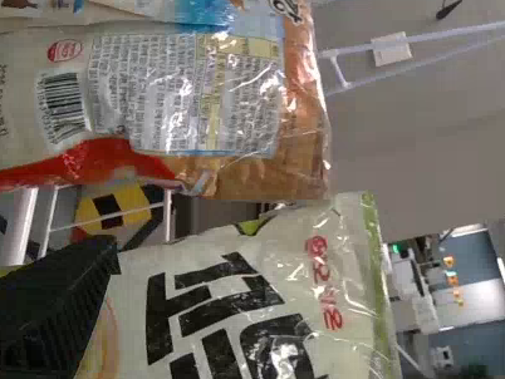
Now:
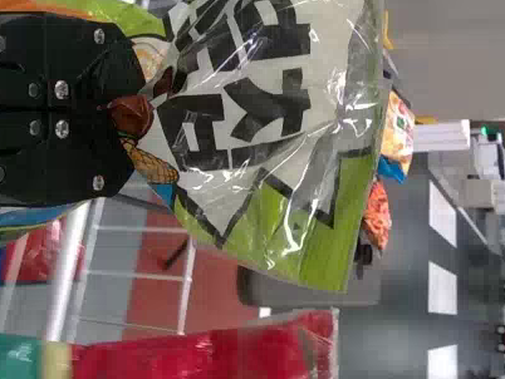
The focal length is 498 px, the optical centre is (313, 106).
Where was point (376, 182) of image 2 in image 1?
hidden
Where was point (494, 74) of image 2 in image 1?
[405, 194]
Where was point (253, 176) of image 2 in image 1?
out of view
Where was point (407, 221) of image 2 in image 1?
hidden
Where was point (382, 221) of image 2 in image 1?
hidden
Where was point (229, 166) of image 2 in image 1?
out of view
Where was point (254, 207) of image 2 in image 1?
out of view
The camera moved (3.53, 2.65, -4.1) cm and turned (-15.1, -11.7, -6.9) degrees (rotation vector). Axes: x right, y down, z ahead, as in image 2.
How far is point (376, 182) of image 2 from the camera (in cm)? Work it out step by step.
Same point in image 1: hidden, so can't triangulate
Depth ~ 136.1 cm
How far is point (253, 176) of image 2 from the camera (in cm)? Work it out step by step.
Same point in image 1: out of view, so can't triangulate
Depth ~ 16.9 cm
